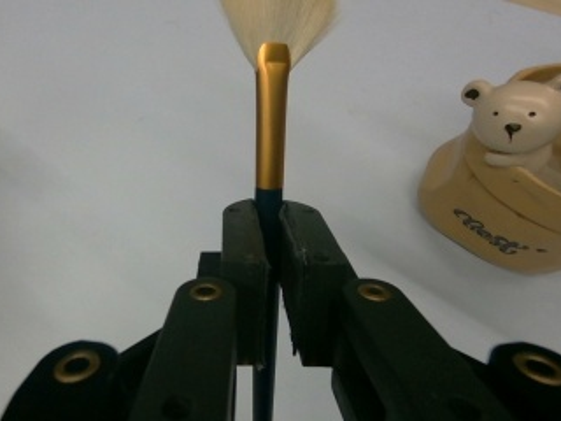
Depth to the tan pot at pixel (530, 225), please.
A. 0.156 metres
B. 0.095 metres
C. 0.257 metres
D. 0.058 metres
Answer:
A
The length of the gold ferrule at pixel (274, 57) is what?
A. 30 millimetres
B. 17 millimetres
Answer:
A
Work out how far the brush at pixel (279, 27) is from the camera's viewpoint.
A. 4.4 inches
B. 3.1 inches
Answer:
B
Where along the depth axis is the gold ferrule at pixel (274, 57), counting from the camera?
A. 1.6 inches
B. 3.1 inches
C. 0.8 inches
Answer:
B
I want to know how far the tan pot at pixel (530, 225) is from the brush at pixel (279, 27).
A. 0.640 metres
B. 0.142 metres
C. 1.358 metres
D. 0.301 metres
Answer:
B
